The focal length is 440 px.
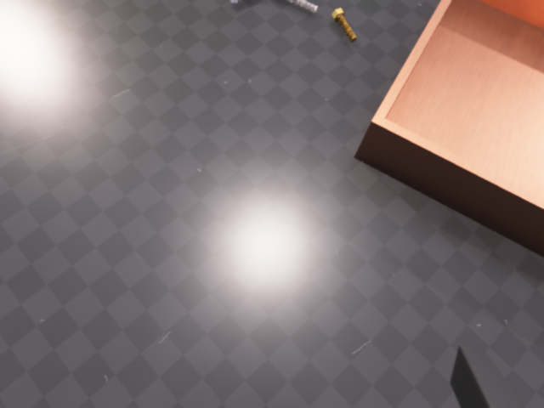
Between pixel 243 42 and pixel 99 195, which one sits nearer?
pixel 99 195

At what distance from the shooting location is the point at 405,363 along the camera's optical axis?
28.9 cm

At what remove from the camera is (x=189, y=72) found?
1.201 feet

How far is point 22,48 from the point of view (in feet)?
1.196

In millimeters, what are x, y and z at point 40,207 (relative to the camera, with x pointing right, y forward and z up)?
(-163, 313, -3)

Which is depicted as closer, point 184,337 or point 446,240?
point 184,337

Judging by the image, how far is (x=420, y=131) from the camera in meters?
0.355

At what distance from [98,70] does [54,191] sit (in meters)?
0.110

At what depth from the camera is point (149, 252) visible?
1.003 ft

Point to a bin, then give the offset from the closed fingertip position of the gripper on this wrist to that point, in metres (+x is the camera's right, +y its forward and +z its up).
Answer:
(471,116), offset (0.178, 0.271, 0.104)

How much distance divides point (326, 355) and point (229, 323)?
0.219 ft

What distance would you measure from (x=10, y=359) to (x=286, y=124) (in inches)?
9.75

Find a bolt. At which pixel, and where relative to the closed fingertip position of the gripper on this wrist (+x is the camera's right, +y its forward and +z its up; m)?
[341, 19], offset (0.076, 0.297, 0.195)

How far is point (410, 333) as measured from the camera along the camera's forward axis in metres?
0.297

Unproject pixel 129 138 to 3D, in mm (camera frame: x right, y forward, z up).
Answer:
(-108, 339, 50)

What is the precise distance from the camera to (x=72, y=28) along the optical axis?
0.376m

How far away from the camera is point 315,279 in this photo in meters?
0.306

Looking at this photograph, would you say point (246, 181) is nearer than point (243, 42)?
Yes

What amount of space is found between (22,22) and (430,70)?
1.141ft
